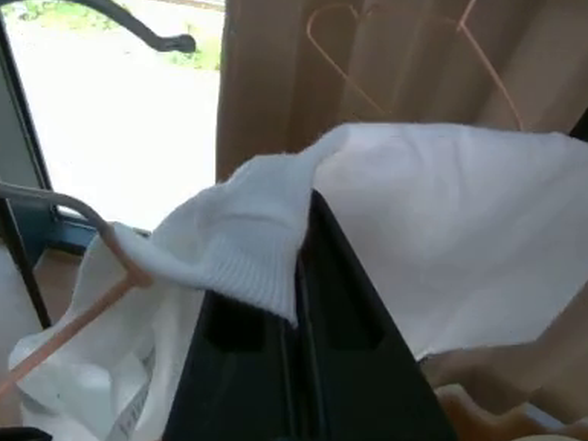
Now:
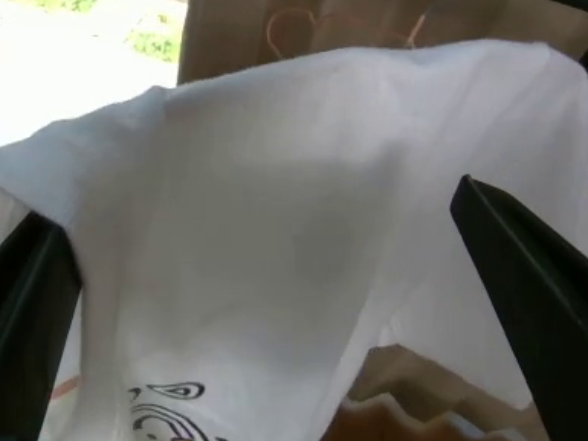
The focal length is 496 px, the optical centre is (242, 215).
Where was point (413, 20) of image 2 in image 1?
[462, 4]
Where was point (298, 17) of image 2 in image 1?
[338, 11]
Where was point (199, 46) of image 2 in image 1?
[239, 54]
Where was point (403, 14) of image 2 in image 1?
out of view
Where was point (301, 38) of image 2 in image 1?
[343, 32]
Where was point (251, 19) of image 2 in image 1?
[290, 20]
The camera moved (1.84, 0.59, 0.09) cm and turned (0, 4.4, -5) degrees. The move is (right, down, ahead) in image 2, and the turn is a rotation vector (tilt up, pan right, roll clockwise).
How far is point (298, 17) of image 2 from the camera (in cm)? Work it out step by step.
Match in image 1: (338, 11)
Lens distortion: small
Without the rotation = (338, 11) rotated by (0, -4.4, 5) degrees = (316, 21)
Shift in x = 316 − 298 = 18 px
Pixels from centre = 316 − 242 = 74 px
Depth = (focal length × move right − pixels from centre × move ahead) / shift = (496 × 1.84 − 74 × 0.09) / 18 = (912.64 − 6.66) / 18 = 905.98 / 18 = 50.3 cm
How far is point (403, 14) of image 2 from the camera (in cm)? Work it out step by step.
Match in image 1: out of view, so can't triangulate
Depth ≈ 47.1 cm
